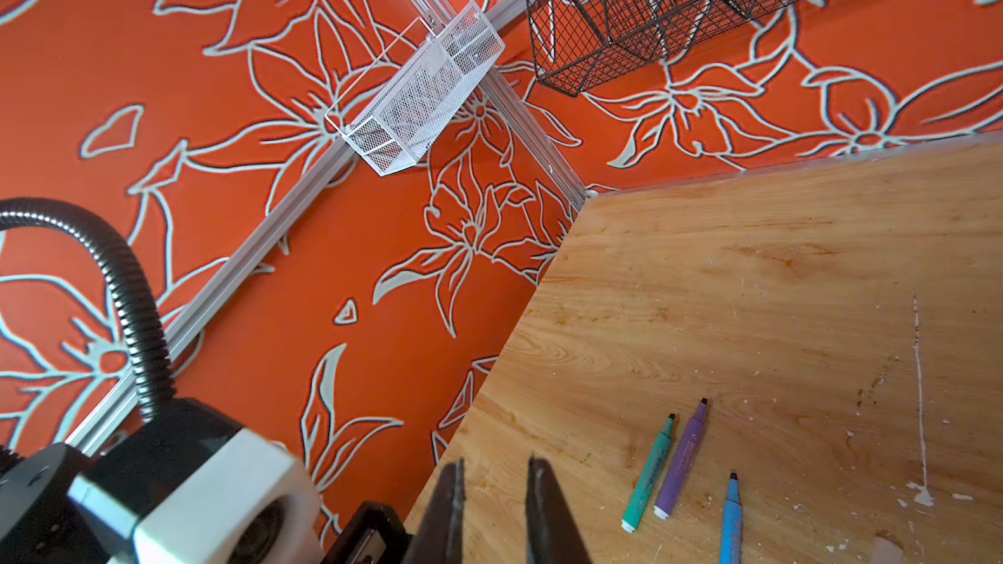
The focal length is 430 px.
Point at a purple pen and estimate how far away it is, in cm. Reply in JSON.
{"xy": [690, 443], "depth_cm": 44.7}
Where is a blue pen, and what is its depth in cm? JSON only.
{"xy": [732, 511], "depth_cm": 38.3}
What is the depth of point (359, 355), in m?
0.692
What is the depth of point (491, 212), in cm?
84.9
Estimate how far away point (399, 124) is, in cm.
59.5
